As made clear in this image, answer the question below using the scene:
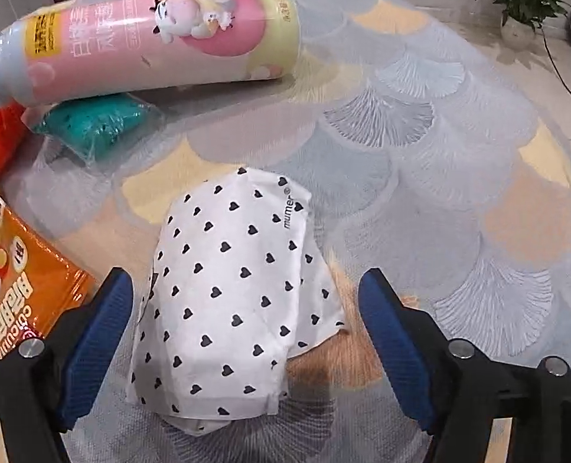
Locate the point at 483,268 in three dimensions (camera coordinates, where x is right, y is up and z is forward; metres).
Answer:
(0.080, -0.017, 0.132)

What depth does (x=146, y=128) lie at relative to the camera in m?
0.175

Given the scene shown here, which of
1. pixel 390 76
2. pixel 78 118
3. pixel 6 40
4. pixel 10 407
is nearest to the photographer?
pixel 10 407

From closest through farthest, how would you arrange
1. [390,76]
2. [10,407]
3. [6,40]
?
[10,407]
[6,40]
[390,76]

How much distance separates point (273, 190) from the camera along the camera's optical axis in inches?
5.16

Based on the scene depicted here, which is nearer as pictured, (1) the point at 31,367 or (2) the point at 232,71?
(1) the point at 31,367

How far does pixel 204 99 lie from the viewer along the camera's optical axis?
0.184 meters

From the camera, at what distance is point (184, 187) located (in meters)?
0.157

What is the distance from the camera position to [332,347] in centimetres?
12.2

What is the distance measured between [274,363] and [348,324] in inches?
1.34

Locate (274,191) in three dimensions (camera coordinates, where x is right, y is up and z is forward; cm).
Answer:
(-0.4, 1.4, 13.1)

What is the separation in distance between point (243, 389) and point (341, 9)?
249 millimetres

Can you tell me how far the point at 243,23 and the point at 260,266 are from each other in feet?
0.349

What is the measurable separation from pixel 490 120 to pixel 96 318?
0.646 ft

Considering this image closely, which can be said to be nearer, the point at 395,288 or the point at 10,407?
the point at 10,407

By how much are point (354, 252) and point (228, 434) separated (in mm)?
81

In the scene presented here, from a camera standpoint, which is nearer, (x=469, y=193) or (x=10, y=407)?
(x=10, y=407)

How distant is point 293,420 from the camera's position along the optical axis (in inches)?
4.32

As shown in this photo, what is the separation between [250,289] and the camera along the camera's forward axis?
113 mm

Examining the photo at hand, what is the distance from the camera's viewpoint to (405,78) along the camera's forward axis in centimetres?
18.7

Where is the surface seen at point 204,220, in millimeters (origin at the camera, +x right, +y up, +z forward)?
(-28, 4, 126)

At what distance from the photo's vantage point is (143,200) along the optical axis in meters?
0.154

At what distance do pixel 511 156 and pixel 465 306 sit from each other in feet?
0.276
